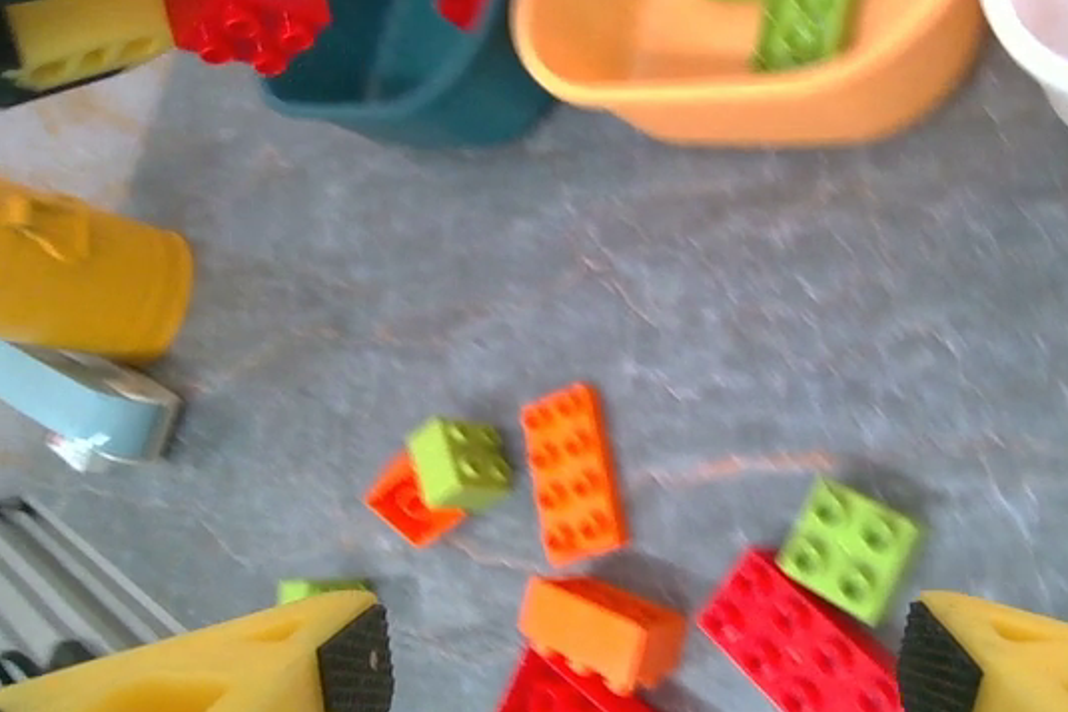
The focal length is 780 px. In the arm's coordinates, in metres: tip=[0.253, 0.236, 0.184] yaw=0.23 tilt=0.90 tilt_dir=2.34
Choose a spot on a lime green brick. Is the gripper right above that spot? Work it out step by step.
Lime green brick: pixel (847, 551)
Going straight down, the gripper lands at: (950, 586)
Error right in the picture ≈ -0.023 m
Error up in the picture ≈ 0.011 m
Picture right, in the arm's axes = (cos(yaw), sin(yaw)) = (cos(0.23), sin(0.23)) = (0.974, 0.228)
Picture up, in the arm's axes = (-sin(yaw), cos(yaw)) = (-0.228, 0.974)
Move = error right × picture right + error up × picture up = -0.023 × (0.974, 0.228) + 0.011 × (-0.228, 0.974) = (-0.025, 0.005) m
Goal = tip + move = (0.253, 0.236) + (-0.025, 0.005) = (0.228, 0.241) m
Length of the move = √((-0.025)² + 0.005²) = 0.025 m
Lined up (within 0.02 m)? 0.025 ≥ 0.02, so no
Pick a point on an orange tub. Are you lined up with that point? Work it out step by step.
Orange tub: pixel (617, 32)
Going straight down, the gripper lands at: (950, 586)
Error right in the picture ≈ -0.108 m
Error up in the picture ≈ 0.223 m
Picture right, in the arm's axes = (cos(yaw), sin(yaw)) = (cos(0.23), sin(0.23)) = (0.974, 0.228)
Picture up, in the arm's axes = (-sin(yaw), cos(yaw)) = (-0.228, 0.974)
Move = error right × picture right + error up × picture up = -0.108 × (0.974, 0.228) + 0.223 × (-0.228, 0.974) = (-0.156, 0.193) m
Goal = tip + move = (0.253, 0.236) + (-0.156, 0.193) = (0.097, 0.429) m
Length of the move = √((-0.156)² + 0.193²) = 0.248 m
Lined up (within 0.02 m)? 0.248 ≥ 0.02, so no
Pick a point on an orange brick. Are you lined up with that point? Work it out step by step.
Orange brick: pixel (585, 621)
Going straight down, the gripper lands at: (950, 586)
Error right in the picture ≈ -0.108 m
Error up in the picture ≈ -0.012 m
Picture right, in the arm's axes = (cos(yaw), sin(yaw)) = (cos(0.23), sin(0.23)) = (0.974, 0.228)
Picture up, in the arm's axes = (-sin(yaw), cos(yaw)) = (-0.228, 0.974)
Move = error right × picture right + error up × picture up = -0.108 × (0.974, 0.228) + (-0.012) × (-0.228, 0.974) = (-0.102, -0.036) m
Goal = tip + move = (0.253, 0.236) + (-0.102, -0.036) = (0.151, 0.200) m
Length of the move = √((-0.102)² + (-0.036)²) = 0.108 m
Lined up (within 0.02 m)? 0.108 ≥ 0.02, so no
